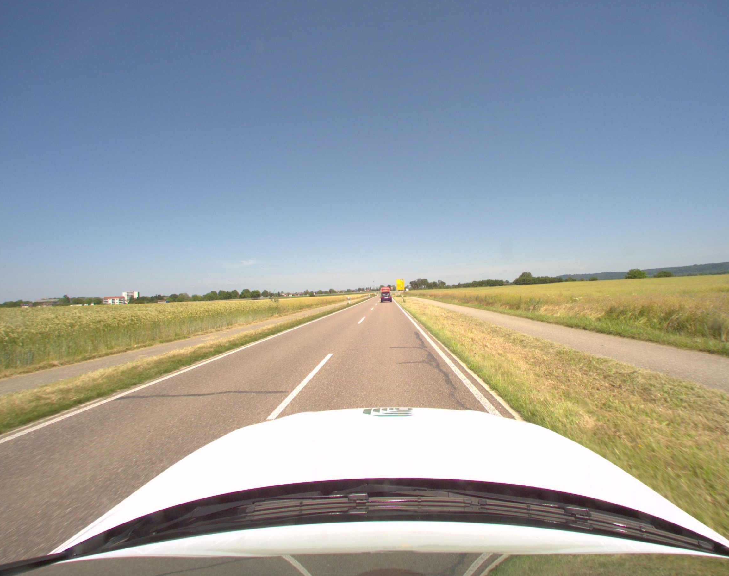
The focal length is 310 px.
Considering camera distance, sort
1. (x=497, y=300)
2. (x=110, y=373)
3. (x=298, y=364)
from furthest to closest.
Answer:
(x=497, y=300) > (x=298, y=364) > (x=110, y=373)

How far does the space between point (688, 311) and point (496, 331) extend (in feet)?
18.8

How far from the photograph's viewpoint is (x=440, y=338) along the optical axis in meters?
9.57

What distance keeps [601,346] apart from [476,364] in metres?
4.91

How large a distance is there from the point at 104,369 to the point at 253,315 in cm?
2404

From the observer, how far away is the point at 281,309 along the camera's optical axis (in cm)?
3368

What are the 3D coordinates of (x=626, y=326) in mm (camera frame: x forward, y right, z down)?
(10045, 9068, 1313)

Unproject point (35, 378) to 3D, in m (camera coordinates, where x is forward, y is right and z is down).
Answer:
(2.43, -2.43, 0.66)

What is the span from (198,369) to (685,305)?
14.2m

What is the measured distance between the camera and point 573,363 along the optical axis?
6.47m

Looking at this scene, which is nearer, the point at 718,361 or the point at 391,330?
the point at 718,361

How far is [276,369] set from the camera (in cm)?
642

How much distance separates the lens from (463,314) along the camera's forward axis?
1949cm

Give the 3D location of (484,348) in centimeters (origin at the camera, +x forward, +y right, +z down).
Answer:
(783, 315, 156)

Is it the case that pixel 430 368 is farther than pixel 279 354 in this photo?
No

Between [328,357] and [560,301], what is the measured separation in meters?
17.4

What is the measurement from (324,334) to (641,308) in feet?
39.3

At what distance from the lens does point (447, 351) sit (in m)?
7.79

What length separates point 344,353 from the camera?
311 inches

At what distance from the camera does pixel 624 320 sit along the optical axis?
37.0 ft

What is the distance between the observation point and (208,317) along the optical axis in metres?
19.9

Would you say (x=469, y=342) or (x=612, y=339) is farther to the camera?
(x=612, y=339)

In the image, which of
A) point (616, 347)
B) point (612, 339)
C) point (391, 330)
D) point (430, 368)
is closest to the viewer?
point (430, 368)
